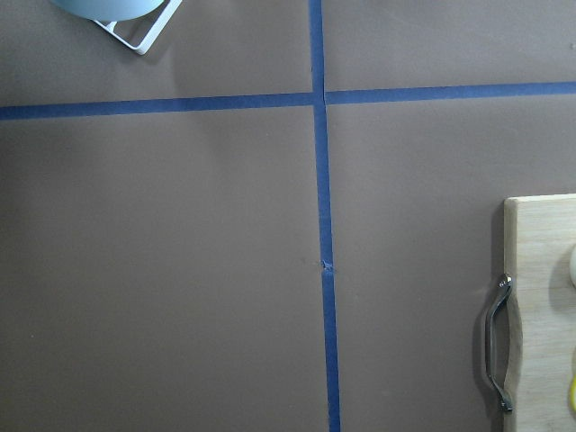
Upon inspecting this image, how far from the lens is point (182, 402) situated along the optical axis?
33.9cm

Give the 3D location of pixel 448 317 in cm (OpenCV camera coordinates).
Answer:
(13.2, 8.2, 34.6)

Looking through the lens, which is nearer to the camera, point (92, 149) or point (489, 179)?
point (92, 149)

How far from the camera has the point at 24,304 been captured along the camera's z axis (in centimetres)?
32.4

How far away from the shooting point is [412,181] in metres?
0.334

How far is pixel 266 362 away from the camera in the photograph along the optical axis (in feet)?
1.116

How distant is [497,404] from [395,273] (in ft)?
0.481

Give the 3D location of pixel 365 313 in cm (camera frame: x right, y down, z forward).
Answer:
(6.3, 7.8, 34.2)

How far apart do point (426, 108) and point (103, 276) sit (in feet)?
0.934

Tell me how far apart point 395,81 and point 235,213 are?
162 mm

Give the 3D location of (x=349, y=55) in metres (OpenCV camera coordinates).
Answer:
(0.047, -0.126, 0.323)

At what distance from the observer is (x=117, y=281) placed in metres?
0.327

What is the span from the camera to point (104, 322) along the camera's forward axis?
0.329 m

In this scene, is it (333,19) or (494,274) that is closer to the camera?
(333,19)

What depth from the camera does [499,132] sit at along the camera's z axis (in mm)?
335

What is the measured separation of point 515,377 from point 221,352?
24.1 centimetres

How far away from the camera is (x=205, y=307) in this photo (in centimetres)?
33.3

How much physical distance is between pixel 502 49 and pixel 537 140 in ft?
0.258

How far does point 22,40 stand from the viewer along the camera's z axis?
30.7 centimetres

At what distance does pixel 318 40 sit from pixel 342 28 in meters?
0.021
